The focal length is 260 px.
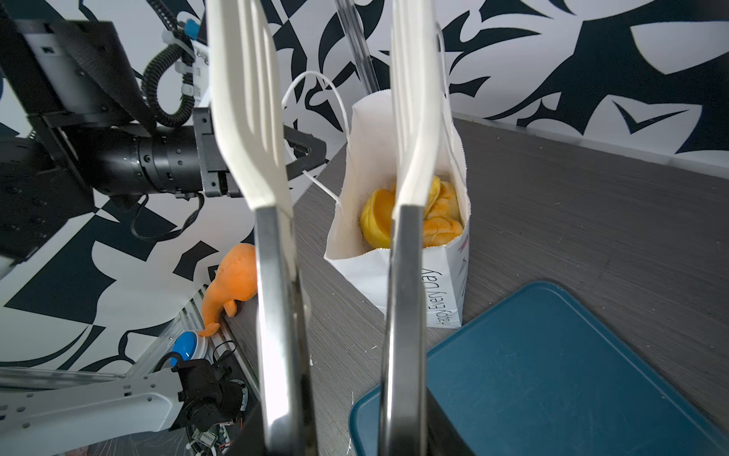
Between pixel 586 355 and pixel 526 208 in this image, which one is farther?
pixel 526 208

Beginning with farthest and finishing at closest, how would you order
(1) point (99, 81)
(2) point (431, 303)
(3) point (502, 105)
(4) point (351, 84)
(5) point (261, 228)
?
1. (4) point (351, 84)
2. (3) point (502, 105)
3. (2) point (431, 303)
4. (1) point (99, 81)
5. (5) point (261, 228)

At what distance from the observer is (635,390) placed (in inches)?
11.89

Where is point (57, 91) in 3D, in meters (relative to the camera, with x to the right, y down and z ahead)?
(-0.207, -0.094, 0.182)

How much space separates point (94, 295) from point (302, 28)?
0.72m

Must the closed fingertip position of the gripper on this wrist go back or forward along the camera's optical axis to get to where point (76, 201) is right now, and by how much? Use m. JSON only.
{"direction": "forward", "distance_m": 0.118}

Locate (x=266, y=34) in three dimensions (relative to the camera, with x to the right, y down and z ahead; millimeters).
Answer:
(-23, -52, 71)

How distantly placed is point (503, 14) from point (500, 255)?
1.257ft

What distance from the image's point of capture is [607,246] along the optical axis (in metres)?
0.38

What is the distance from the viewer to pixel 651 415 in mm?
289

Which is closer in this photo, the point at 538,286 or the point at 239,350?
the point at 538,286

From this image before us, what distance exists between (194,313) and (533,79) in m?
0.89

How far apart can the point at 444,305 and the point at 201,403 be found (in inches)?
15.41

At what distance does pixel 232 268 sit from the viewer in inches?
21.60

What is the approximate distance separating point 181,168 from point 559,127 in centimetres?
62.8

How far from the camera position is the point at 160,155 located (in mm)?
220

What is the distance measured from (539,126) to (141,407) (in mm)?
805

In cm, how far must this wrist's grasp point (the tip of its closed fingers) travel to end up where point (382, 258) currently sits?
14.8

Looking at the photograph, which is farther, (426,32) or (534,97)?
(534,97)

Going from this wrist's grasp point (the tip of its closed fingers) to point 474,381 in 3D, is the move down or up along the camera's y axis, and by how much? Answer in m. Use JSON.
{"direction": "down", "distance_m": 0.151}

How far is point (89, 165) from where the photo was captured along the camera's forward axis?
215mm

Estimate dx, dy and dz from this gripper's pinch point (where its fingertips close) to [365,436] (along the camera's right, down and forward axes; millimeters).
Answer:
(29, 242, 294)

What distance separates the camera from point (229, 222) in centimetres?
67.8

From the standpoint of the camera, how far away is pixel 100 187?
0.22m

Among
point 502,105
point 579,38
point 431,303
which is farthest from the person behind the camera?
point 502,105

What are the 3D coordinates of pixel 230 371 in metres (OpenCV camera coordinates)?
(-0.245, 0.275, 0.535)

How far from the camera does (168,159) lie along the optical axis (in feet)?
0.72
